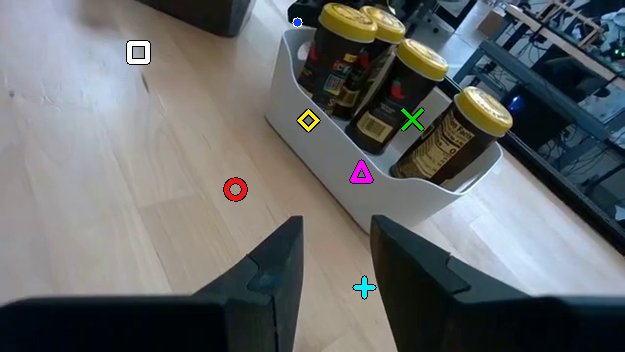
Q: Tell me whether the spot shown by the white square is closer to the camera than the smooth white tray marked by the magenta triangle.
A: nope
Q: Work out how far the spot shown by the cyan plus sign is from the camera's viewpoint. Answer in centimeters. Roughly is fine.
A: I'd estimate 23 centimeters.
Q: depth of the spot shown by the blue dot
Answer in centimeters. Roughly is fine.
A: Looks like 37 centimeters.
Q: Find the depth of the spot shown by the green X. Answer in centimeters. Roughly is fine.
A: Its depth is about 34 centimeters.
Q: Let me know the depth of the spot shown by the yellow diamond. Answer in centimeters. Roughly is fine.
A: It's roughly 27 centimeters from the lens.
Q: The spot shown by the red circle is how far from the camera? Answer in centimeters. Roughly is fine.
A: I'd say 25 centimeters.
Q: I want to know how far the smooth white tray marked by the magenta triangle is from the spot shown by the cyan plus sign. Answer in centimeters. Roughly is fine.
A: Just about 9 centimeters.
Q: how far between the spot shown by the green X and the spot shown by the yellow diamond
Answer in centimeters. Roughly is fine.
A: It comes to 13 centimeters.
